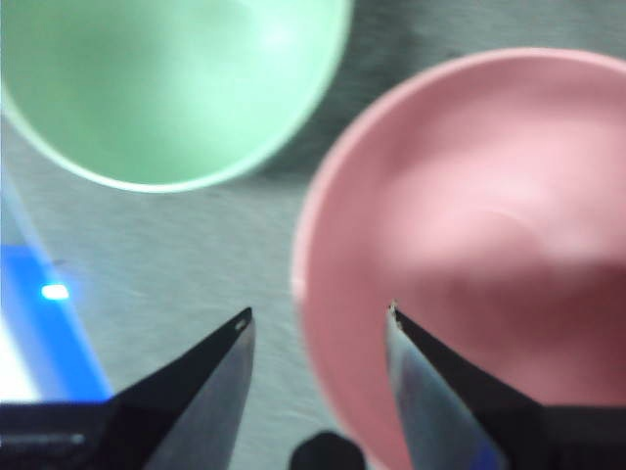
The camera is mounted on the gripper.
[request] Which direction, right or left, would you tug the green bowl at (x=167, y=88) to get it farther from the middle of the image?
[reply] left
[request] If this photo were flipped top to bottom, which half would the part of the green bowl at (x=167, y=88) appear in, left or right?
[reply] left
